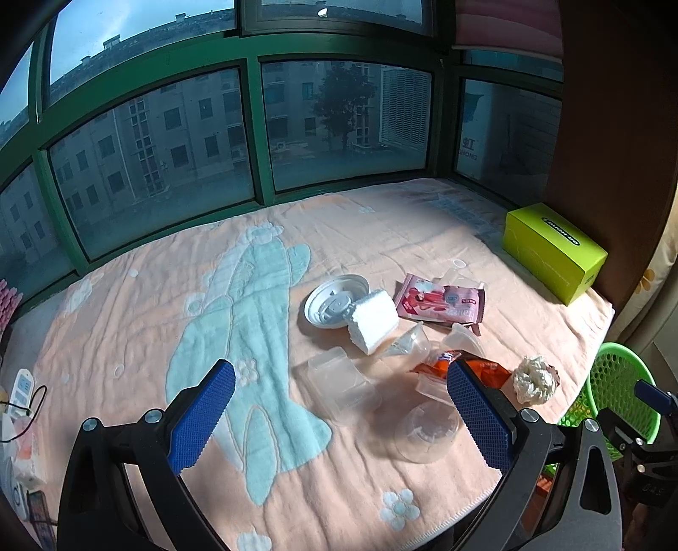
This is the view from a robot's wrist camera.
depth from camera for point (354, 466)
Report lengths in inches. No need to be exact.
approximately 8 in
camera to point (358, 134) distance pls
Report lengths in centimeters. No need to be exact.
approximately 68 cm
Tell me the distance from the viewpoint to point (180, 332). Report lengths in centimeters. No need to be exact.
approximately 34 cm
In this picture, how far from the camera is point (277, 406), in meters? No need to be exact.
approximately 0.26 m
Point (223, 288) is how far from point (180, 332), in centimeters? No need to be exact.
approximately 11 cm
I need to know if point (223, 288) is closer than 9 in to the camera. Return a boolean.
false
